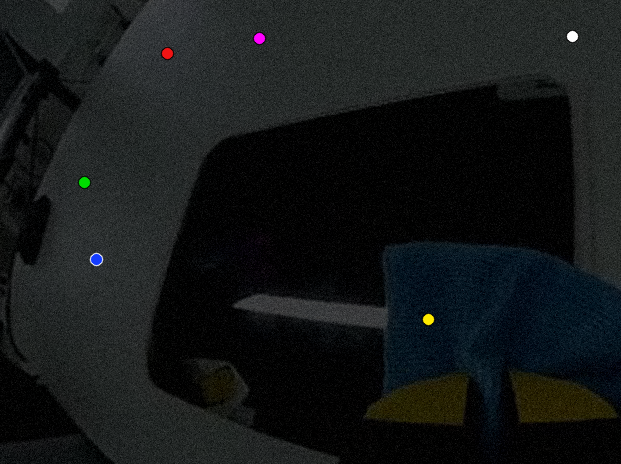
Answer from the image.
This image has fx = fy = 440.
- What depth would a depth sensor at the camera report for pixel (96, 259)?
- 36.8 cm
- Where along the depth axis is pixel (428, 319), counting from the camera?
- 11.9 cm
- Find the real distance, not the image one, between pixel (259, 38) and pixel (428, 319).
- 29.9 cm
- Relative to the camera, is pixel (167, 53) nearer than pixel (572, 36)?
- no
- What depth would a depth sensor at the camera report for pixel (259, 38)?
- 34.2 cm
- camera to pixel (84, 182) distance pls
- 49.3 cm
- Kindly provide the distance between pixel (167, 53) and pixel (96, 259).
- 27.2 cm
